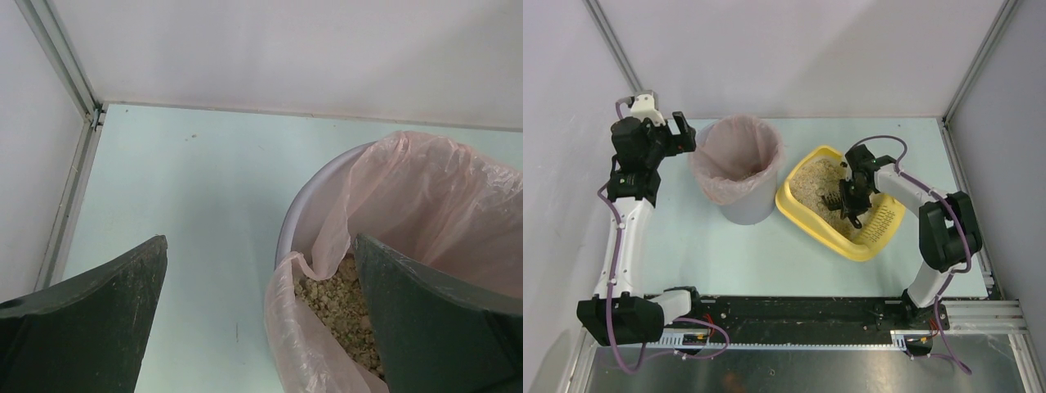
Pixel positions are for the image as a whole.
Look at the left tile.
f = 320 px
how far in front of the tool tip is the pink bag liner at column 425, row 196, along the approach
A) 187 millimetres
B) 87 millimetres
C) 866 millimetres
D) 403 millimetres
B

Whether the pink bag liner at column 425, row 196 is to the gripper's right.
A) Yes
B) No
A

